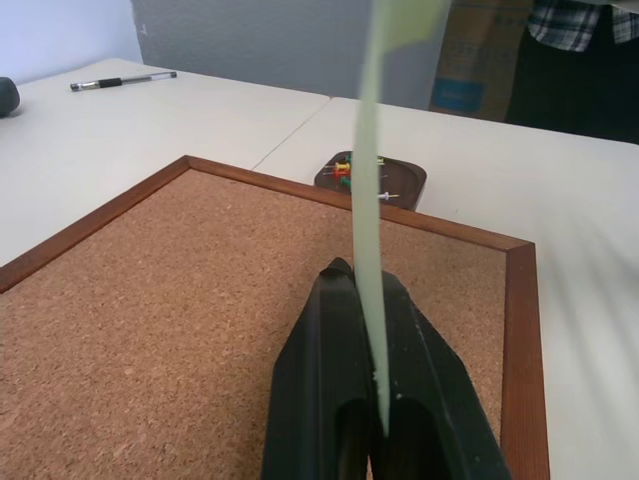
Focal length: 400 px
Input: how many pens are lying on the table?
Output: just one
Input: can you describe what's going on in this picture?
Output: a dark gripper is holding a thin, pale green strip or sheet over a cork board with a brown frame, which lies on a white table. behind the board there's a small dark tray of colorful pushpins, and a pen lies farther back on the left. a cardboard box and part of someone in a plaid garment show in the background.
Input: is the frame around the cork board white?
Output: no, the cork board's frame is brown.
Input: the depth at the small dark tray located at (404,180) in cm?
Output: The camera is 34.5 cm from the small dark tray located at (404,180).
Input: Depth estimate for the spot at (247,390), please. Measure in cm.
Output: Its depth is about 17.3 cm.
Input: The spot at (530,232) — depth in cm?
Output: I'd estimate 29.8 cm.
